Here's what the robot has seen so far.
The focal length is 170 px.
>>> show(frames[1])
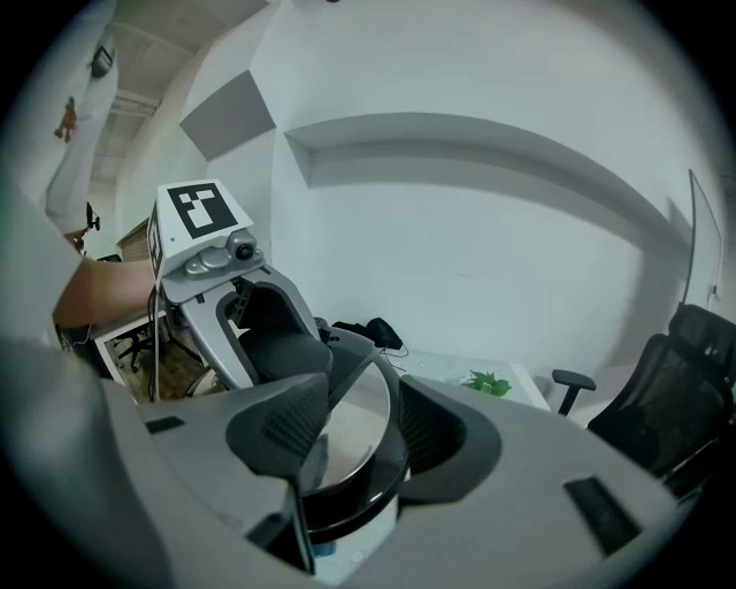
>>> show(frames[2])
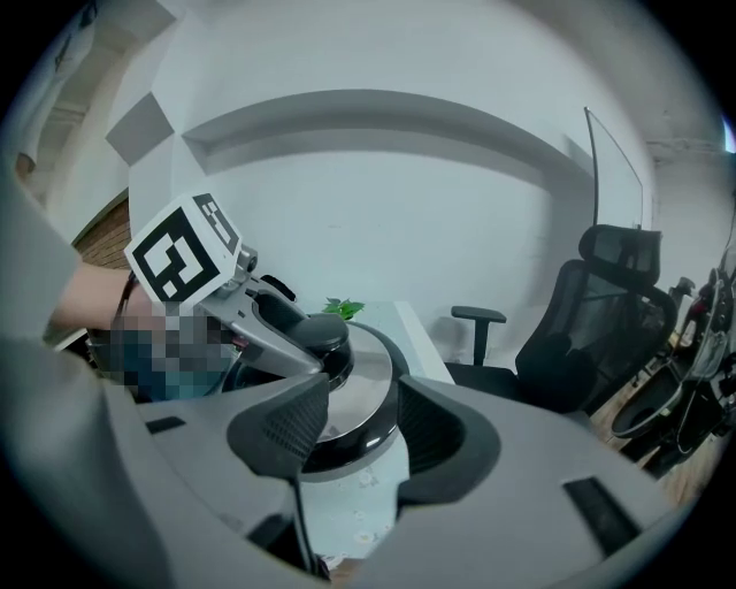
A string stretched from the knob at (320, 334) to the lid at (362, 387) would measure 6.9 cm.
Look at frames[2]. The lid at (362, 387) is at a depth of 16.1 cm.
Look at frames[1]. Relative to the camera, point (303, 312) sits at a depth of 17.4 cm.
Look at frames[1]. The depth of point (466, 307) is 56.4 cm.
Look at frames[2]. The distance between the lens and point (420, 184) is 59.3 cm.
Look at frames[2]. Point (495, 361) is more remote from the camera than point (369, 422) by 80.3 cm.
